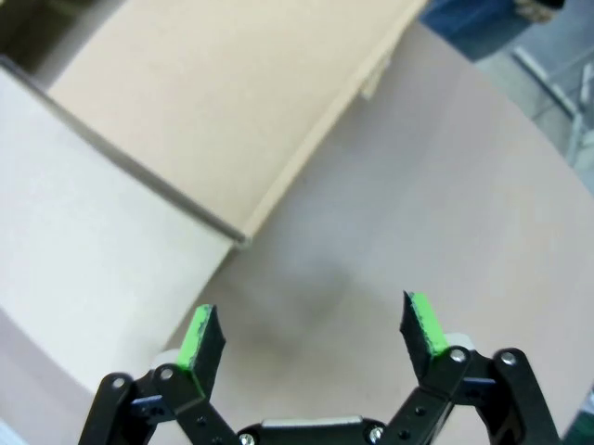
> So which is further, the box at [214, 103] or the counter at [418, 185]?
Looks like the counter.
